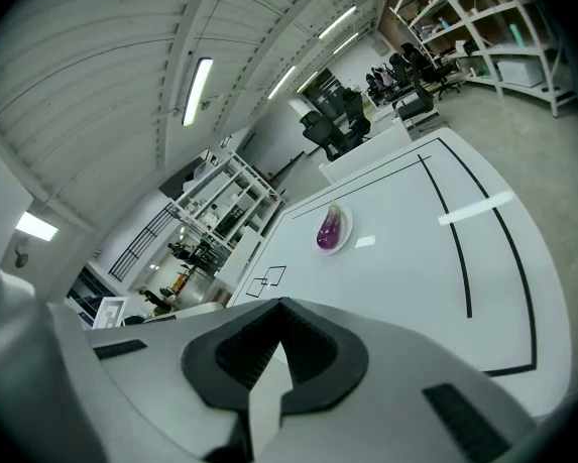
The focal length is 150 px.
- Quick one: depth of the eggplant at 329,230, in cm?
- 34 centimeters
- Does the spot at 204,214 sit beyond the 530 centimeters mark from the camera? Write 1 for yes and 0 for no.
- 0
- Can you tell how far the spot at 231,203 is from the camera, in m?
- 3.33 meters
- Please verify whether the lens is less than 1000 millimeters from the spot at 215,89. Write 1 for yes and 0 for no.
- 0
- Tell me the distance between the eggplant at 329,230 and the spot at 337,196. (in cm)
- 23 centimeters
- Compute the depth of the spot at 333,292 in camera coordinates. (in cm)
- 28 centimeters
